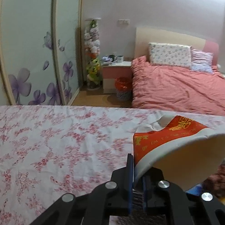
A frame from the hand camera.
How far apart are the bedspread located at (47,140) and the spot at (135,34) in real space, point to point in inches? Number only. 82.1
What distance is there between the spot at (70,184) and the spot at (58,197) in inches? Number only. 1.4
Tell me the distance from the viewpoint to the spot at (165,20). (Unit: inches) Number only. 67.6
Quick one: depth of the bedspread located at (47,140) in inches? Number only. 12.9
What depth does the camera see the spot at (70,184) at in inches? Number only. 9.0
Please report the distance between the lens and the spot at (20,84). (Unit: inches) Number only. 34.9
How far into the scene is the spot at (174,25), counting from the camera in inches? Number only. 68.0
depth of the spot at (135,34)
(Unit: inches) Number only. 74.9
